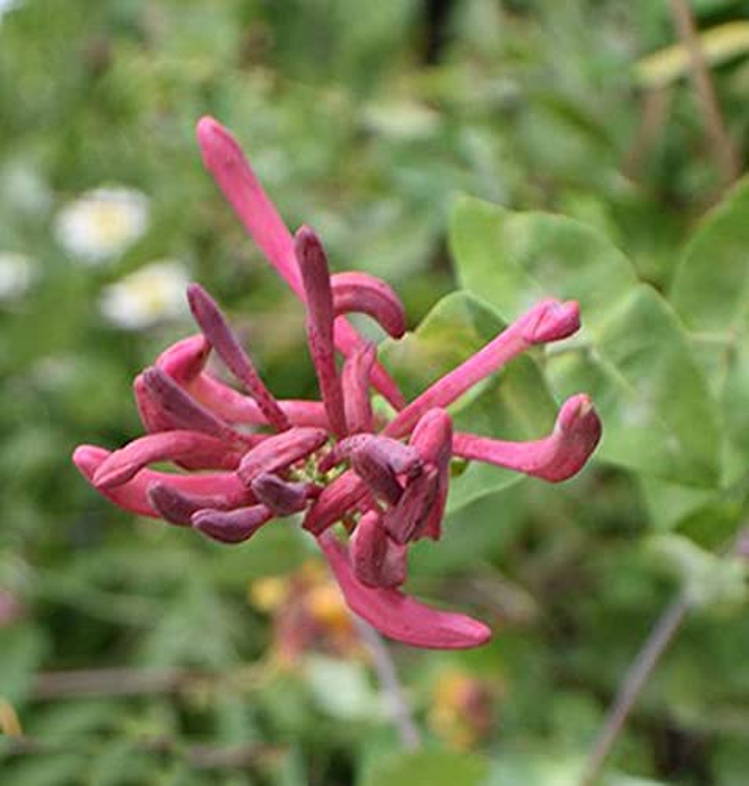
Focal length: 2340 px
estimated depth of the blurred yellow flower at (306, 615): 0.44 m.
true width of the white daisy flower at (103, 224): 0.02 m.
direct distance the green leaf at (608, 337)–the white daisy flower at (103, 224): 0.26 m.
